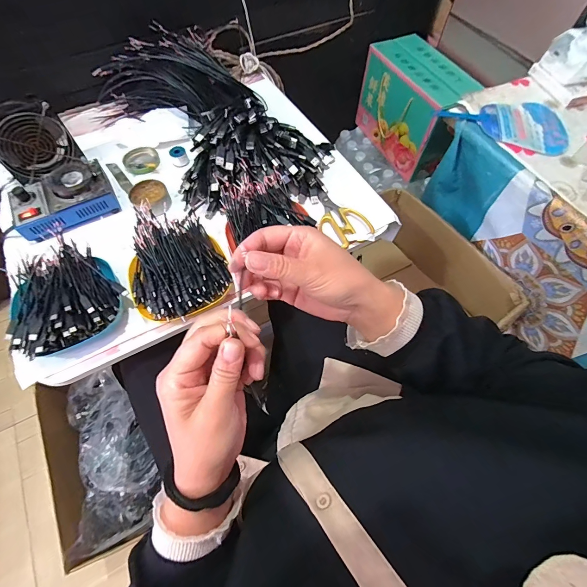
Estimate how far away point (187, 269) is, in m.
0.43
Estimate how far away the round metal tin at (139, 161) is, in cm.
61.0
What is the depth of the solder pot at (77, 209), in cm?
52.3
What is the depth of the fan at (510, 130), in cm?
63.1
